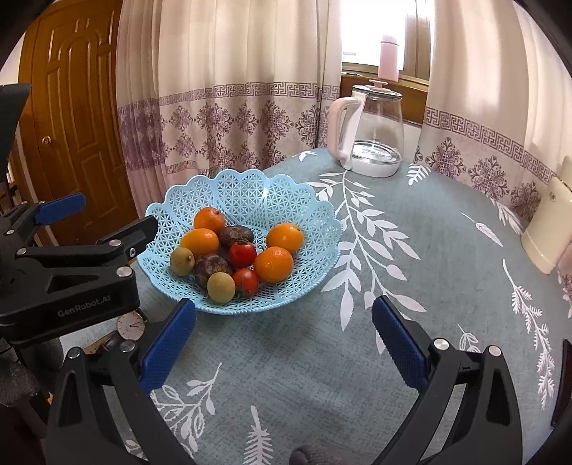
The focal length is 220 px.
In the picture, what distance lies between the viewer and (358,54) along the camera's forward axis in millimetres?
579

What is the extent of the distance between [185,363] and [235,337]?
2.10 inches

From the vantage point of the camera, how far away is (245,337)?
0.178 metres

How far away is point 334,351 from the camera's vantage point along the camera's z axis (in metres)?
0.169

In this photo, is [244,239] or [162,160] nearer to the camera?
[244,239]

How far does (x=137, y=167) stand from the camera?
1171mm

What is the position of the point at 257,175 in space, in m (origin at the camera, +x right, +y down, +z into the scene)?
(-0.037, -0.084, 0.299)

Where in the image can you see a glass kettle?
[371, 132]

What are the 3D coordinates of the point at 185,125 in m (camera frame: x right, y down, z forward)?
(-0.530, -0.590, 0.983)

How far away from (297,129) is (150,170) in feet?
3.501

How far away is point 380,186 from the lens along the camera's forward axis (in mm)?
393

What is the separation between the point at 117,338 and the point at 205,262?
0.403ft

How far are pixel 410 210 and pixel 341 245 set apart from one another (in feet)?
0.544

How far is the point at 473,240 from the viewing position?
27.1 centimetres

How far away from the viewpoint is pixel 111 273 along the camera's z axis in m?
0.071

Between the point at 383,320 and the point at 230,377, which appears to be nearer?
the point at 383,320

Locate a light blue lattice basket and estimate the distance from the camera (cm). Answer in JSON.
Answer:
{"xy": [250, 200], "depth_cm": 30.3}

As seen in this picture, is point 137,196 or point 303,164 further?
point 137,196

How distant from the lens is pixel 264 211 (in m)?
0.299

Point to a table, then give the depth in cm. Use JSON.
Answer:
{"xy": [447, 279], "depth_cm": 22.3}
